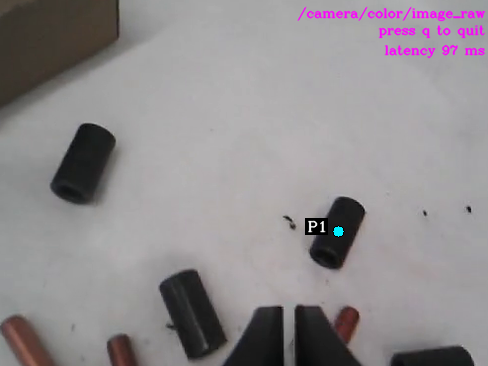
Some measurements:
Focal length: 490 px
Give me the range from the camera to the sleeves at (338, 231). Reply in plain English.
Maybe 9.2 in.

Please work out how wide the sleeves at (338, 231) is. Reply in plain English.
0.7 in, roughly.

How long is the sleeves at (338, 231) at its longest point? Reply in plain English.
Looks like 1.5 in.

